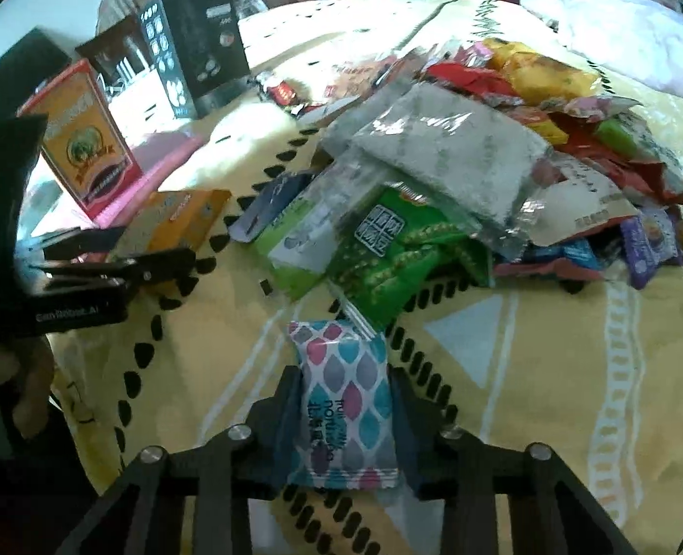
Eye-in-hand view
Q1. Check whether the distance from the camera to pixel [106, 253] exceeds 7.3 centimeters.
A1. yes

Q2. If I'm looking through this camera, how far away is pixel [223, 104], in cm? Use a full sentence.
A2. The z-distance from the camera to pixel [223, 104] is 31.7 centimeters.

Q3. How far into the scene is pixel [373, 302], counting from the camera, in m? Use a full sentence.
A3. Pixel [373, 302] is at a depth of 0.117 meters.

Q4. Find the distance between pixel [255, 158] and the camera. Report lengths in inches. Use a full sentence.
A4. The camera sees pixel [255, 158] at a depth of 9.1 inches.

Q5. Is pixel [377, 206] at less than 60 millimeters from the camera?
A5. no

